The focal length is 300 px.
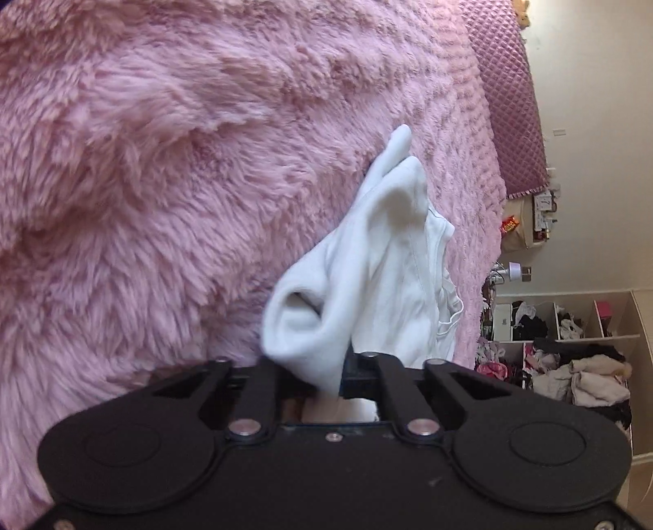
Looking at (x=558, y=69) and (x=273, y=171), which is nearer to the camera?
(x=273, y=171)

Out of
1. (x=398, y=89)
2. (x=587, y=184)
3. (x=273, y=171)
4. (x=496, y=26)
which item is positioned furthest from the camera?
(x=587, y=184)

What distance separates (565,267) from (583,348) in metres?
0.72

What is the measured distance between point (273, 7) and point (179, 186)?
13.1 centimetres

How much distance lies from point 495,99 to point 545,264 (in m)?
1.53

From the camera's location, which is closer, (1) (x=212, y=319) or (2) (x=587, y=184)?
(1) (x=212, y=319)

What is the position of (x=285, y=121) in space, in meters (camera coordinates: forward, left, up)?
(0.151, 0.027, 0.078)

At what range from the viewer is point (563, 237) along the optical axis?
77.91 inches

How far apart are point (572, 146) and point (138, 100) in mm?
2406

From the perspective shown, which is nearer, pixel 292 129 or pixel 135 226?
pixel 135 226

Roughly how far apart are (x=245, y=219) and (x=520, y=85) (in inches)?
73.48

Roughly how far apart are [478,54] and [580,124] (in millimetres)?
954

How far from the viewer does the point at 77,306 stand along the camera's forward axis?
0.215 feet

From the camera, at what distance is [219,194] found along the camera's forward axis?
0.375 ft

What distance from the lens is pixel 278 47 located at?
0.455 feet

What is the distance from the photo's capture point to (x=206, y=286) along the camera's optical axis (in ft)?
0.35

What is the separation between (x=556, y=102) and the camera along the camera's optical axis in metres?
1.42

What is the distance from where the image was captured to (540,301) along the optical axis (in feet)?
7.83

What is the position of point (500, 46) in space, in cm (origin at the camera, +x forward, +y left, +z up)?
(115.1, -89.1, 118.9)

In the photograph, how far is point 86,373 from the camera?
66 mm

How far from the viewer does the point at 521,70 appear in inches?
47.93

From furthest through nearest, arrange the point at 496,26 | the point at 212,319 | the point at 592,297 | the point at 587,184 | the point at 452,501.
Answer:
the point at 592,297
the point at 587,184
the point at 496,26
the point at 212,319
the point at 452,501

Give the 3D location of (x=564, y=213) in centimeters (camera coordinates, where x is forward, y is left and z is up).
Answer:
(186.6, -176.3, 40.8)
